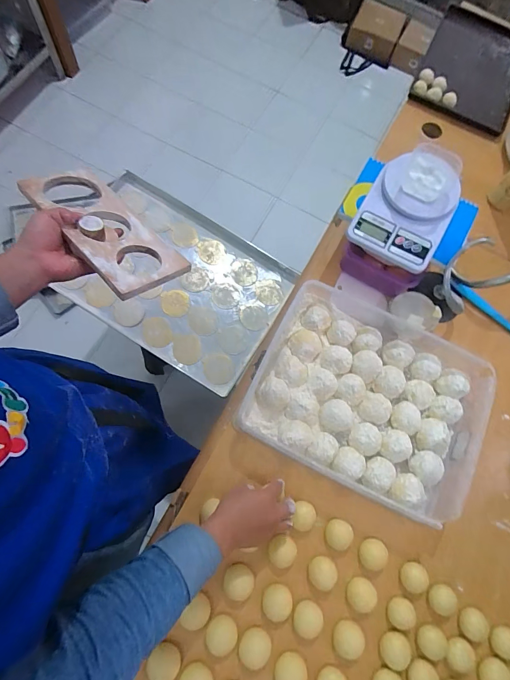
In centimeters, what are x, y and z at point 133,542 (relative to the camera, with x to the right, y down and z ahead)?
(-16.7, 27.9, 44.2)

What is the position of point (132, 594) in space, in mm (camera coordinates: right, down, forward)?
(-127, 263, 330)

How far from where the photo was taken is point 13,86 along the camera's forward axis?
1431 mm

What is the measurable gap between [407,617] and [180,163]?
193.9 cm

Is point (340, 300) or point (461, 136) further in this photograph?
point (461, 136)

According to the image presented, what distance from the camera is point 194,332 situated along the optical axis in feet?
2.950

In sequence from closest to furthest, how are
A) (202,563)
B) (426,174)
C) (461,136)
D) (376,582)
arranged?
1. (202,563)
2. (376,582)
3. (426,174)
4. (461,136)

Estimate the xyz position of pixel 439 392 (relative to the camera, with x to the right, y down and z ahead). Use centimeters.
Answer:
(32.6, 9.4, 60.5)

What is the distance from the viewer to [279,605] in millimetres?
477

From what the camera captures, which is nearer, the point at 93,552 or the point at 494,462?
the point at 93,552

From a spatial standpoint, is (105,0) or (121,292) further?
(105,0)

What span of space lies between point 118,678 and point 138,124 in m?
2.034

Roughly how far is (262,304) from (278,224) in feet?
3.092

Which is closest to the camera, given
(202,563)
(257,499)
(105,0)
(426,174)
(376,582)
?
(202,563)

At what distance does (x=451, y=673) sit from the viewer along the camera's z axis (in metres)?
0.478

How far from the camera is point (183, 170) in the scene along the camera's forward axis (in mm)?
1788

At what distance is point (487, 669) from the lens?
1.575 ft

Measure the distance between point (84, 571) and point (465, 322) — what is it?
745mm

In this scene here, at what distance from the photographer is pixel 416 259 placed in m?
0.565

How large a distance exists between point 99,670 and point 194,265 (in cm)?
84.1

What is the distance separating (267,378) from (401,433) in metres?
0.241

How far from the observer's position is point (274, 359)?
0.594 m

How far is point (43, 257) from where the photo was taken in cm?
40.9
